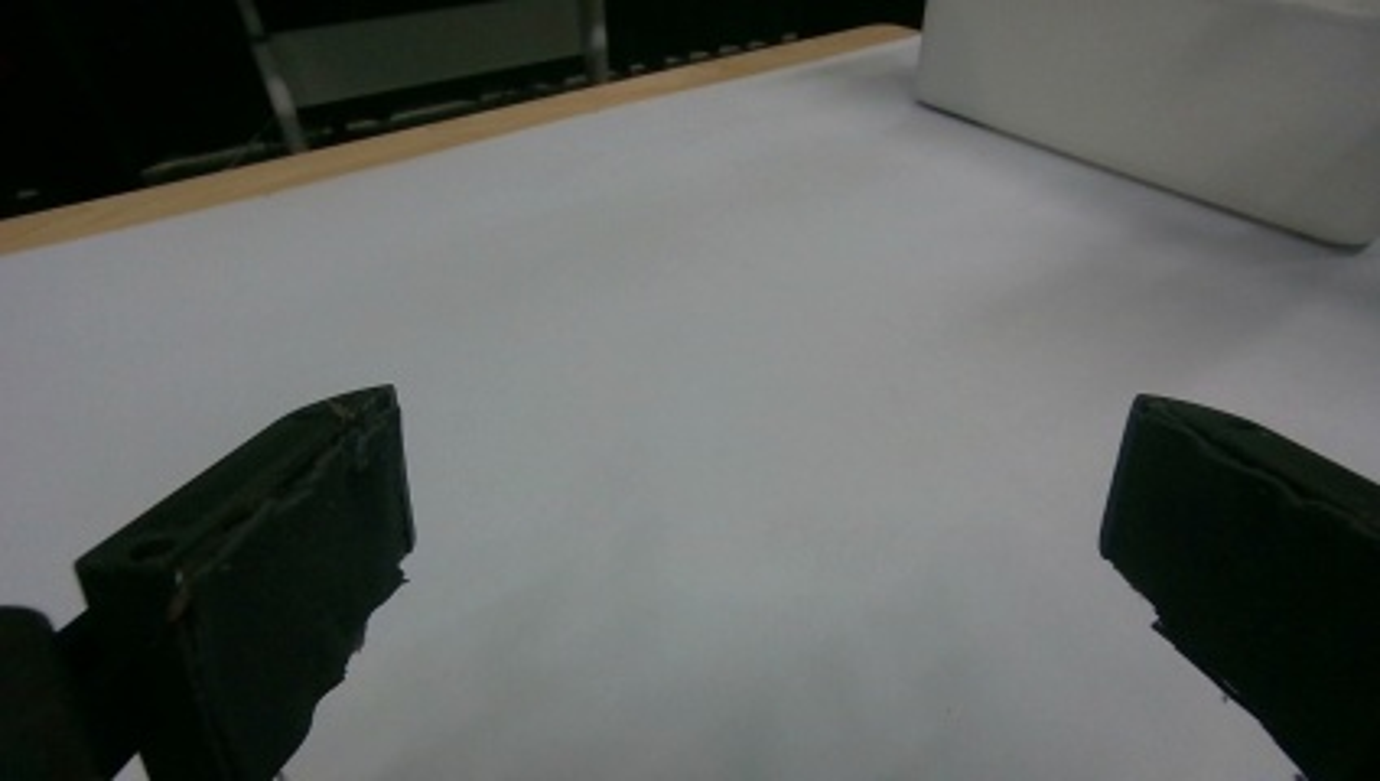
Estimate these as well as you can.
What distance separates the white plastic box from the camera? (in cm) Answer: 32.5 cm
